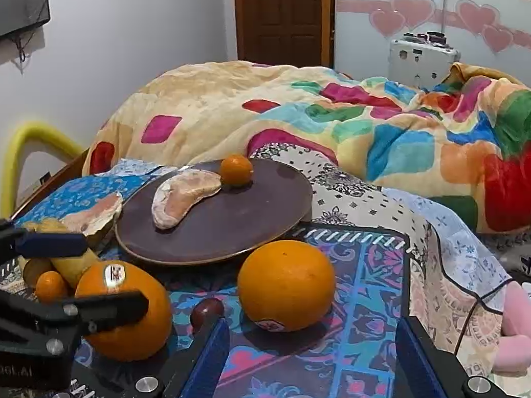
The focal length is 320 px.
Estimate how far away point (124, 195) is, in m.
0.346
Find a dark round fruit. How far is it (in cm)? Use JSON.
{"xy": [213, 304], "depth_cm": 19.9}
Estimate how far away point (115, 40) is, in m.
1.190
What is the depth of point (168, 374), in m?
0.078
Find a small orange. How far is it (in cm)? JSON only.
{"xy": [236, 168], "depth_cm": 32.2}
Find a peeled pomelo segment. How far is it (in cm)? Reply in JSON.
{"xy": [179, 193], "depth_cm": 29.8}
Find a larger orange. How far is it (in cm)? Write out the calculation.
Pixel: (287, 283)
Endpoints: (237, 285), (335, 285)
Size in pixels = 335 - 237 = 98 px
Actual size ≈ 5.9 cm
Depth = focal length · actual size / size in pixels = 320 · 5.9 / 98 = 19.3 cm
